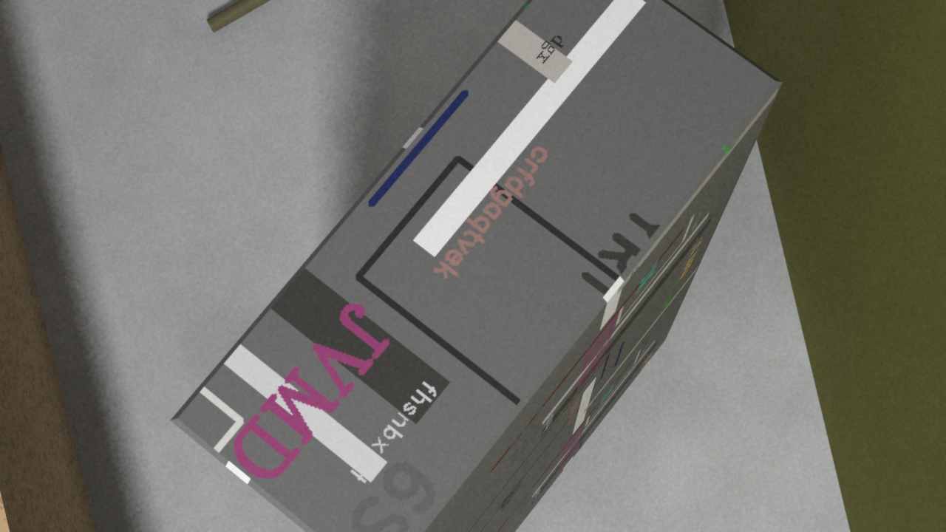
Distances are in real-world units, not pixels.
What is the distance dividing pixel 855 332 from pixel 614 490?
2.91 inches

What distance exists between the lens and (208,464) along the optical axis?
383 mm

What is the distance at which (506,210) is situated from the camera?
0.22 metres

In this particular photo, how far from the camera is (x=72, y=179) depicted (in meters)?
0.40

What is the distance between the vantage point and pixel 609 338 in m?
0.26

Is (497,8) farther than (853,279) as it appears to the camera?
Yes

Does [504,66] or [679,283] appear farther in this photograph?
[679,283]

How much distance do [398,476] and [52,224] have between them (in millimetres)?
215

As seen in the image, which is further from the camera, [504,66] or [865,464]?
[865,464]

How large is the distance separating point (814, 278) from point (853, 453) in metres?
0.04

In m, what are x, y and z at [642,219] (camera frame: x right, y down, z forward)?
(0.023, -0.006, 0.219)

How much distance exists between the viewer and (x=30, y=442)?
34.2 cm

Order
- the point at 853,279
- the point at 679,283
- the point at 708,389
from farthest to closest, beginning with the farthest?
the point at 708,389 > the point at 853,279 > the point at 679,283

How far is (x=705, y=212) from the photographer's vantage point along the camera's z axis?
0.25 metres

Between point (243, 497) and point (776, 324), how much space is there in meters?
0.14

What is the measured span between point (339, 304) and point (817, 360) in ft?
0.63

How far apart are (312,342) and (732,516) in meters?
0.19

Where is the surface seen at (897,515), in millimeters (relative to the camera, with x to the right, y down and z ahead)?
(88, 52, 332)

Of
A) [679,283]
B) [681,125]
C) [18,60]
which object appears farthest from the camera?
[18,60]

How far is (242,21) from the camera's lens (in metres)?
0.41

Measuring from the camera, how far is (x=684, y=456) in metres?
0.38

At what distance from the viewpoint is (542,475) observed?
329 mm

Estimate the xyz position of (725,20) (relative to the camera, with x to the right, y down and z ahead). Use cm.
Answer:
(6.5, -6.3, 41.0)
